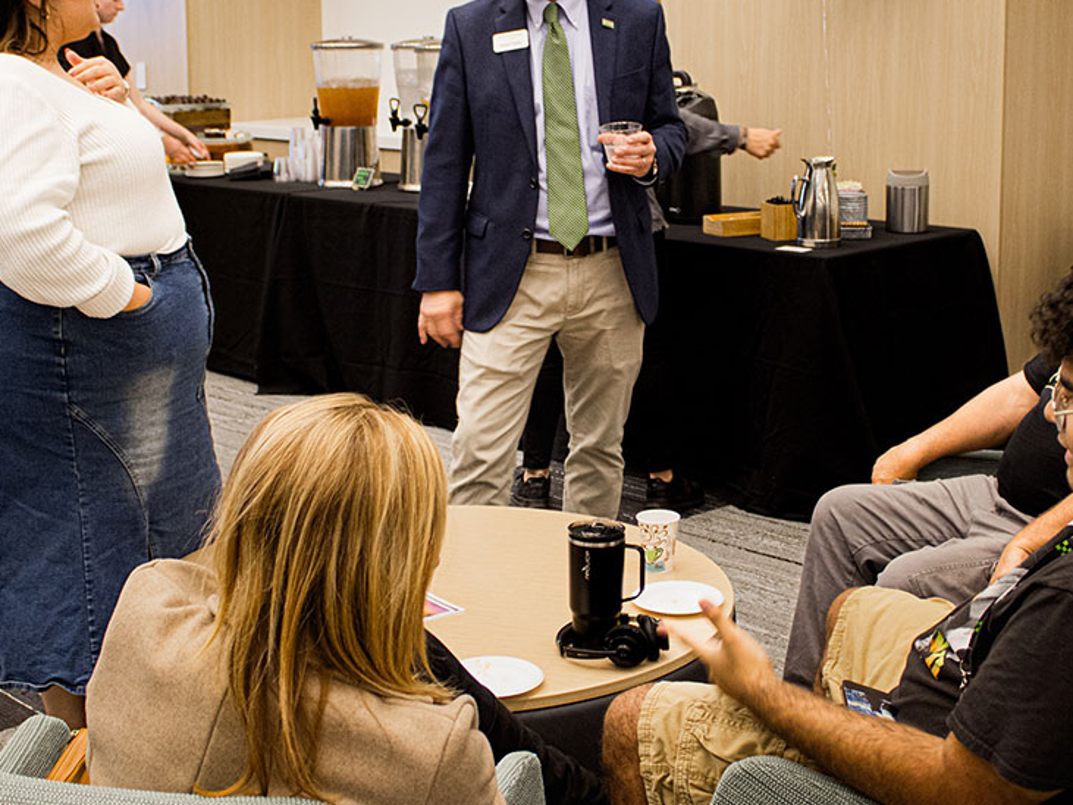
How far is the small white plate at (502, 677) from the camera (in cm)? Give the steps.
Endpoints: (468, 672), (543, 672)
True span ≈ 10.4 cm
Span in the image = 543 - 468 = 75 px
Focal length ≈ 1570 px
Distance from the camera = focal length * true span / span in the image = 1570 * 10.4 / 75 = 217.7 cm
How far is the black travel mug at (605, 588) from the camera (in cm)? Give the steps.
Endpoints: (596, 521), (599, 642)
True span ≈ 17.4 cm
Span in the image = sqrt((599 - 596)^2 + (642 - 521)^2) = 121 px
Distance from the camera = focal length * true span / span in the image = 1570 * 17.4 / 121 = 225.8 cm
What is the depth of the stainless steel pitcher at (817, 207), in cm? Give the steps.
Endpoints: (813, 157), (820, 247)
True span ≈ 26.1 cm
Span in the image = sqrt((820 - 813)^2 + (247 - 157)^2) = 90 px
Distance from the camera = focal length * true span / span in the image = 1570 * 26.1 / 90 = 455.3 cm
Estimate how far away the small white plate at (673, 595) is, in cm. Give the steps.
Endpoints: (634, 598), (724, 599)
True span ≈ 14.0 cm
Span in the image = sqrt((724 - 634)^2 + (599 - 598)^2) = 90 px
Distance from the camera = focal length * true span / span in the image = 1570 * 14.0 / 90 = 244.2 cm
